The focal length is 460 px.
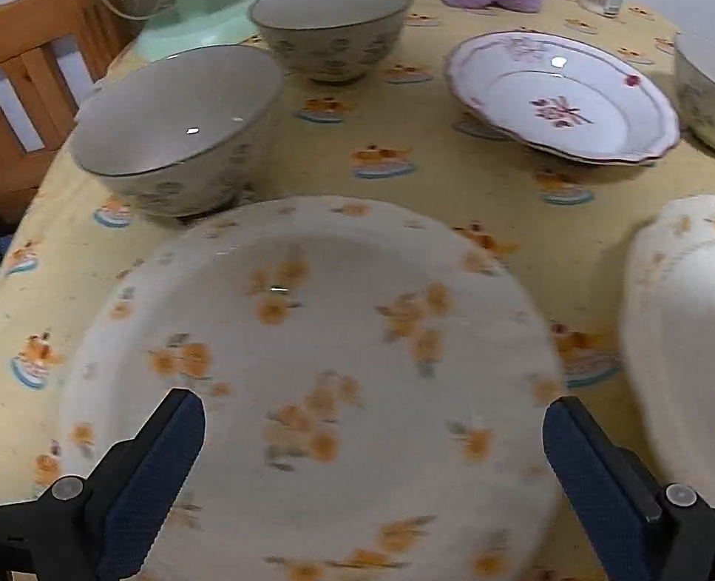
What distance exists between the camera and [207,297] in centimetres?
20.7

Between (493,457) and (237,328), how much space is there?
12.7 centimetres

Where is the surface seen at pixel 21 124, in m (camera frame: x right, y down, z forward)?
(-0.594, -0.280, 0.596)

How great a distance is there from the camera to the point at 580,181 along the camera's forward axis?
26.2cm

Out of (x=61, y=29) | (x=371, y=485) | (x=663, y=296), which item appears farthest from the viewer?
(x=61, y=29)

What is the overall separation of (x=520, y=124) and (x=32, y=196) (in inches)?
34.44

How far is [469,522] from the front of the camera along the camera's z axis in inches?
5.35

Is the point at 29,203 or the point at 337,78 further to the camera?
the point at 29,203

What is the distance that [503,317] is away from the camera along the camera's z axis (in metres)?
0.176

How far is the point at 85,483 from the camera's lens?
71mm

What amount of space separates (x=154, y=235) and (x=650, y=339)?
0.268m

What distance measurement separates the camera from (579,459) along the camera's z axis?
0.282 ft

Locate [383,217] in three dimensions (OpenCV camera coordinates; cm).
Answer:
(1.2, -3.4, 21.1)

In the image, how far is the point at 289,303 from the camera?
214mm

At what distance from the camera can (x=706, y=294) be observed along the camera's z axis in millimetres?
196

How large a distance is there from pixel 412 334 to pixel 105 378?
0.449 ft

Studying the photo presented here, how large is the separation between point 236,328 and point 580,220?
0.201m

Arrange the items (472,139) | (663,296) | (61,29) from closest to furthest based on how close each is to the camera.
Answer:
(663,296) → (472,139) → (61,29)

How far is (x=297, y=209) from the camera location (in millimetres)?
218

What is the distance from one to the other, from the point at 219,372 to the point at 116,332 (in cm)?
5.2

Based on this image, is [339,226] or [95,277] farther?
[95,277]

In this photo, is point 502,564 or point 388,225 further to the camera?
point 388,225

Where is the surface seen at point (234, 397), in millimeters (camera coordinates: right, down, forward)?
(-55, 47, 193)
